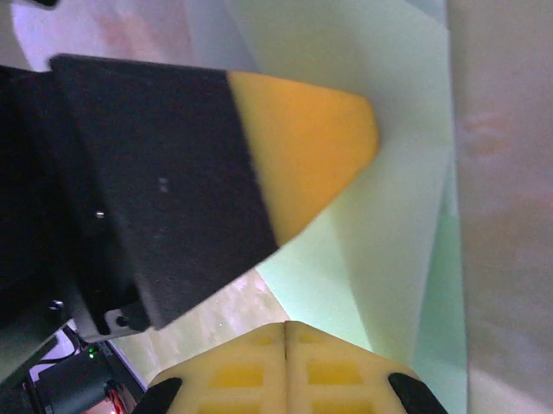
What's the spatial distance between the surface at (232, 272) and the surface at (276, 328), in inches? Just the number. 1.0
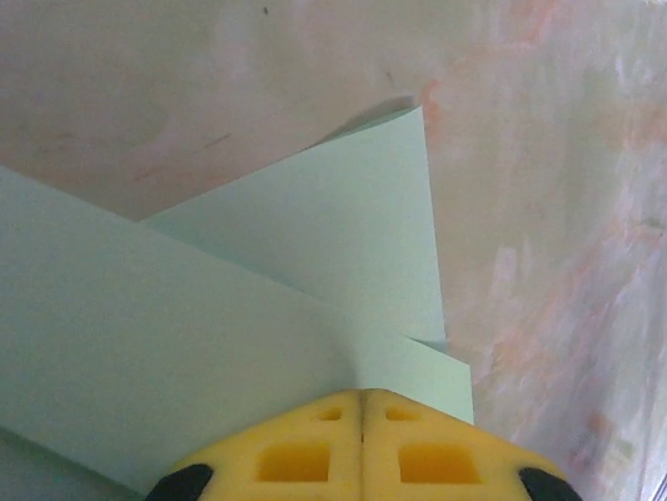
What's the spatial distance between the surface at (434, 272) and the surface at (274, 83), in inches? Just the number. 2.2
